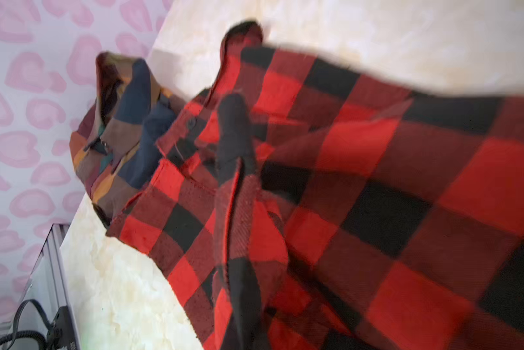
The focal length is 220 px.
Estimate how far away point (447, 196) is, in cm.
11.9
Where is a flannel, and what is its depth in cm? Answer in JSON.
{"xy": [116, 156], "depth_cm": 32.5}
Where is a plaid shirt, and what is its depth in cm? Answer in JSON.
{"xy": [341, 218], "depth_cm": 15.2}
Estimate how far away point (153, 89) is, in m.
0.303
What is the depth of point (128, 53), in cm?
46.2
